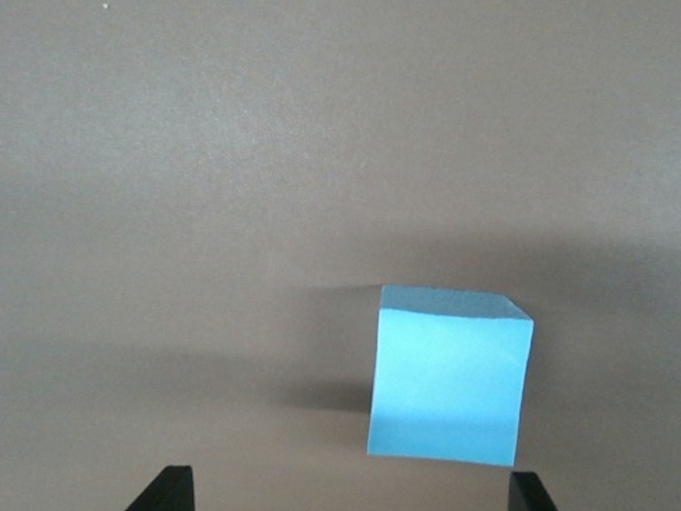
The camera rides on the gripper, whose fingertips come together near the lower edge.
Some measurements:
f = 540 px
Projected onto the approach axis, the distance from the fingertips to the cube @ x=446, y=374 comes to 0.04 meters.
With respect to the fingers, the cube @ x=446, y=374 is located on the right.
